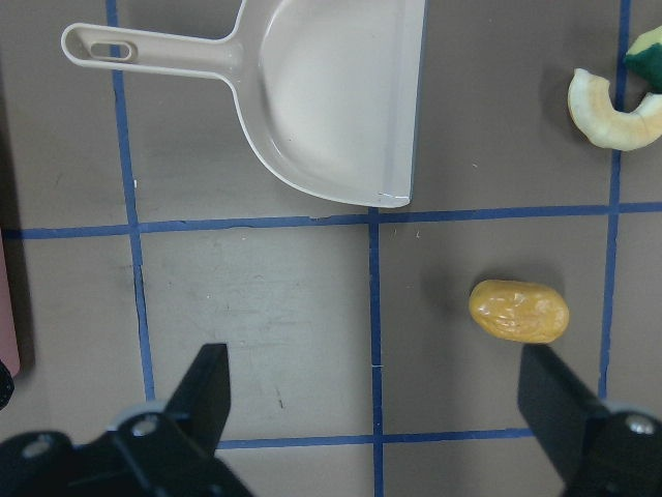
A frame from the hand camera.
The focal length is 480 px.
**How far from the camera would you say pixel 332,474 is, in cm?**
52.0 centimeters.

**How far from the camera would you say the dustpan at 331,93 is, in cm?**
45.4 centimeters.

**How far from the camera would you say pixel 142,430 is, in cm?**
9.6 centimeters.

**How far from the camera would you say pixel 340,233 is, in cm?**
47.9 centimeters.

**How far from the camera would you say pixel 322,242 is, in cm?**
48.0 centimeters.

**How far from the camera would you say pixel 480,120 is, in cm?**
46.3 centimeters.

